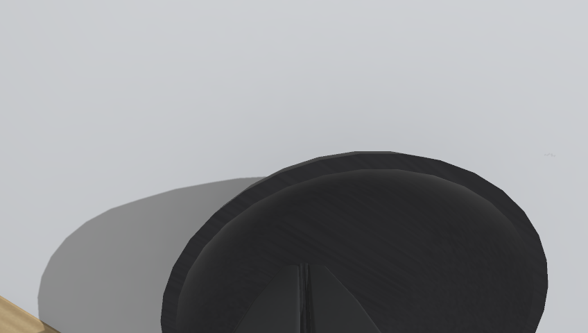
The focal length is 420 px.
> Give the depth of the spot at (68, 105) relative to the camera.
88 millimetres.
> does the camera sit more than 60 millimetres from the bowl @ (372, 245)
Yes.
> What's the distance from my viewpoint to the spot at (367, 274)?
109 millimetres.
> Camera distance of the spot at (455, 10)?
85 millimetres.
> What's the depth of the spot at (64, 69) in this frame?
85 millimetres.
> Find the distance between the spot at (401, 270) and the camera.
109 millimetres.
> what is distance of the spot at (220, 217) to the camera
74 millimetres.
> I want to know how far the spot at (454, 83) is from the camera.
92 millimetres.
